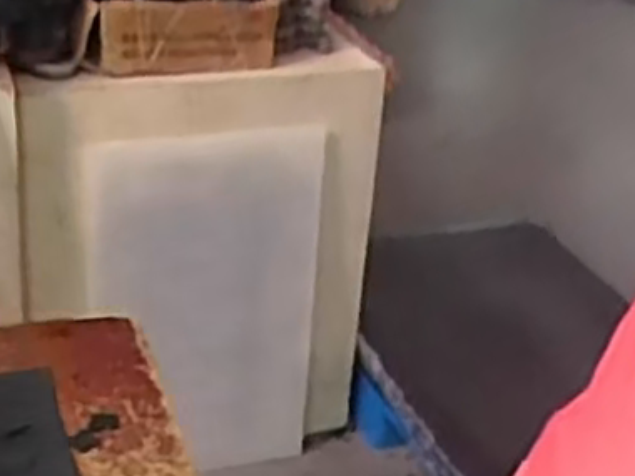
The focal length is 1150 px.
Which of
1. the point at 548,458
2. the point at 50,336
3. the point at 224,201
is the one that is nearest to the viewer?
the point at 548,458

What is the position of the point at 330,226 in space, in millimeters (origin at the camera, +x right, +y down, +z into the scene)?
(18, -19, 1837)

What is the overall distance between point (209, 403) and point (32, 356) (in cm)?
125.4

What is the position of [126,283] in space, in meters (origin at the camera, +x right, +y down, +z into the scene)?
(-0.303, 0.071, 1.797)

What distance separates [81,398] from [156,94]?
1043mm

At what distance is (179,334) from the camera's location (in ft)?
6.040

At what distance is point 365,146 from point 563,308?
0.583m

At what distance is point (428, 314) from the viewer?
2.034 meters

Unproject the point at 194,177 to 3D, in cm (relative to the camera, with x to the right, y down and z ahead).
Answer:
(-18.8, -9.2, 174.1)

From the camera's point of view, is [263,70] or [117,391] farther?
[263,70]

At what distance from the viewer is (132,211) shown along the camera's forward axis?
5.717 feet

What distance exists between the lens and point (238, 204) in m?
1.776

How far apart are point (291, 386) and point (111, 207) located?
0.460 metres

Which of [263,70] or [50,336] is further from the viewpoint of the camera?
[263,70]

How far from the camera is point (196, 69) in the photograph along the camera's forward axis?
1.640 metres

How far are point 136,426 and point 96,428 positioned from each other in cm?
2.2

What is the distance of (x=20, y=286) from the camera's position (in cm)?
172.0

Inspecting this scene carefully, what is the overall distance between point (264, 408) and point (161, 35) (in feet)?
2.227

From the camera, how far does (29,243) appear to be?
170.6cm

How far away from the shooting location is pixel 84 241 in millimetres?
1740

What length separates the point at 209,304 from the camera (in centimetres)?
183.5

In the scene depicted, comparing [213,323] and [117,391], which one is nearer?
[117,391]

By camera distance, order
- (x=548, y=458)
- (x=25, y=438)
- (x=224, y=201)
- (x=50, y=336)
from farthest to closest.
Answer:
(x=224, y=201) → (x=50, y=336) → (x=25, y=438) → (x=548, y=458)
